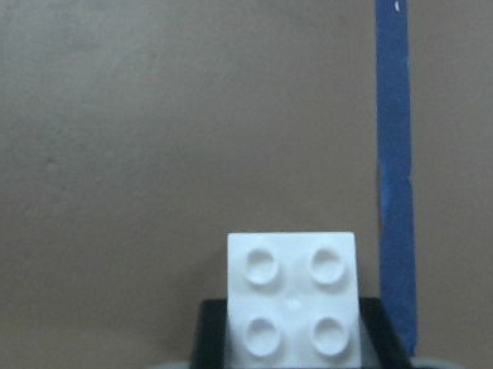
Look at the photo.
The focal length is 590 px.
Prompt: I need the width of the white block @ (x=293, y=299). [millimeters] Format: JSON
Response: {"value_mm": 32}

